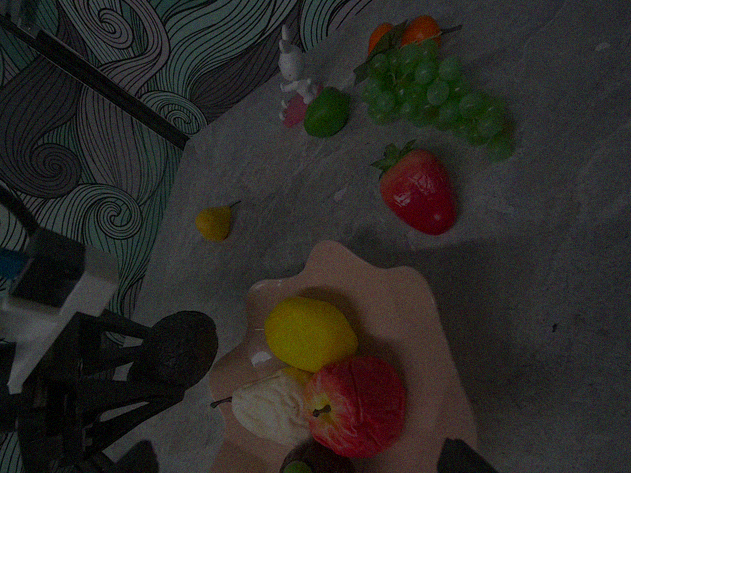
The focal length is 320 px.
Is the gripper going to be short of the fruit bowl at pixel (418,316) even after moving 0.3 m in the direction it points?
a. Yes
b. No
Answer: b
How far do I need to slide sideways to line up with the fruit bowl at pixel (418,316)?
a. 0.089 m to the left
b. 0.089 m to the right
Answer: b
